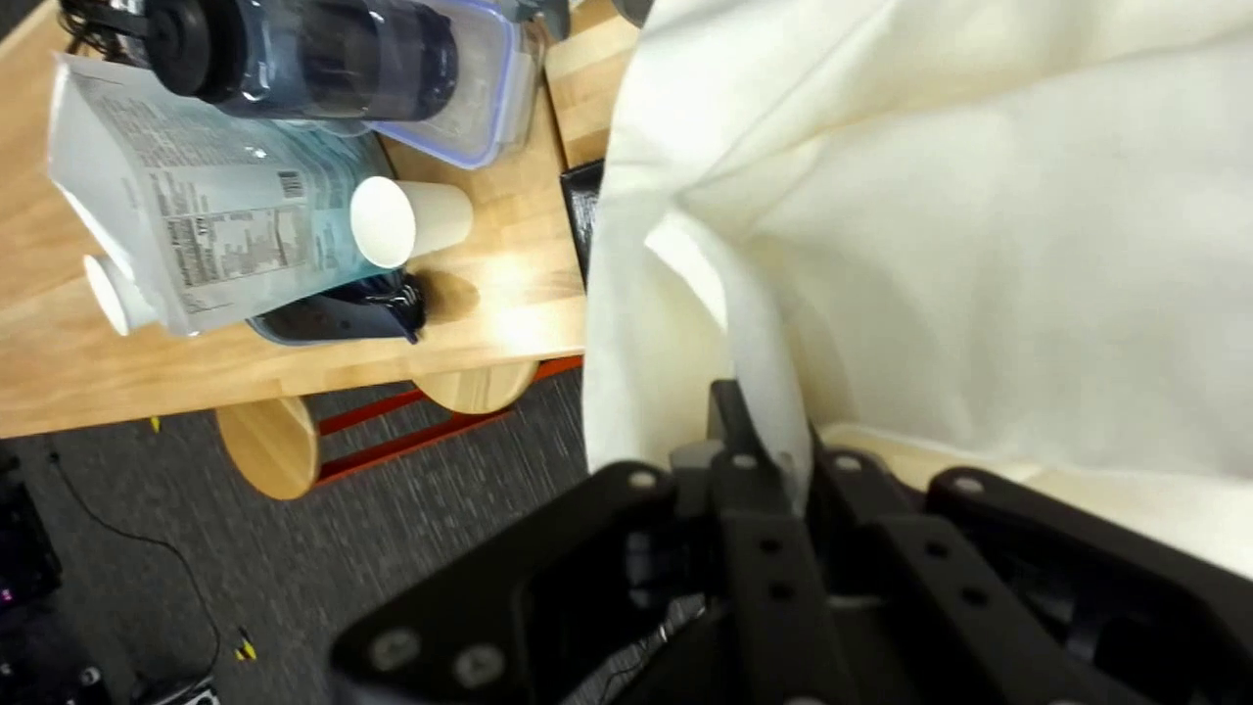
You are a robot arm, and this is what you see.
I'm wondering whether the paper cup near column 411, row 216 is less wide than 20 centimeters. yes
